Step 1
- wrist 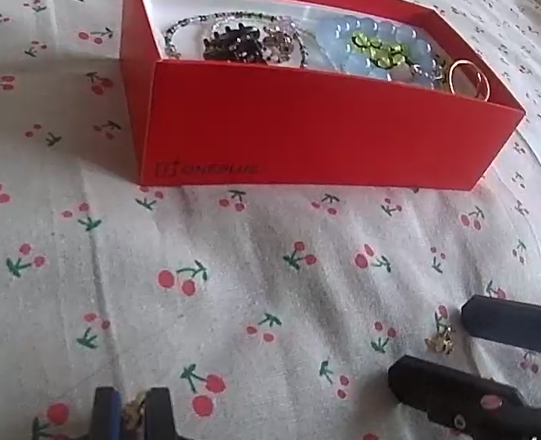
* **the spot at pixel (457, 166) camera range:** 22.3 centimetres
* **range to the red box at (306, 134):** 18.0 centimetres
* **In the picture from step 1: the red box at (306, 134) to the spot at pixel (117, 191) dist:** 7.3 centimetres
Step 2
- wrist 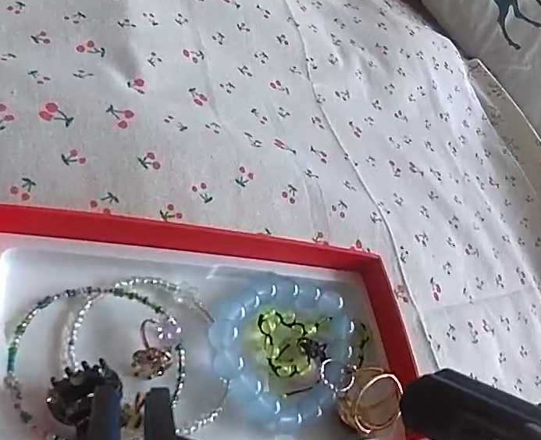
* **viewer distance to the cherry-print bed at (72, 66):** 25.6 centimetres
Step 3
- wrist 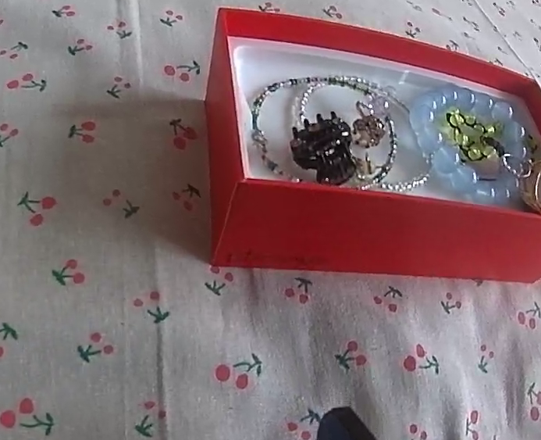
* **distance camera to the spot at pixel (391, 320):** 19.2 centimetres
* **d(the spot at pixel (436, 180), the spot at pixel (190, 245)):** 10.4 centimetres
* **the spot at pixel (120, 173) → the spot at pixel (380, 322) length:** 12.1 centimetres
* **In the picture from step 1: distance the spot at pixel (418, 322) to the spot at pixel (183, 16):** 15.9 centimetres
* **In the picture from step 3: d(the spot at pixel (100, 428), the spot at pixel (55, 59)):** 17.0 centimetres
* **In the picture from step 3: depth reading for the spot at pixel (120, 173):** 18.7 centimetres
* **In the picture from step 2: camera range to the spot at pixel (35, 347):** 13.5 centimetres
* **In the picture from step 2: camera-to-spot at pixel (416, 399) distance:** 14.1 centimetres
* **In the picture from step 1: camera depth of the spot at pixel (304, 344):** 15.6 centimetres
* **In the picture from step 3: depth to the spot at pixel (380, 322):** 19.1 centimetres
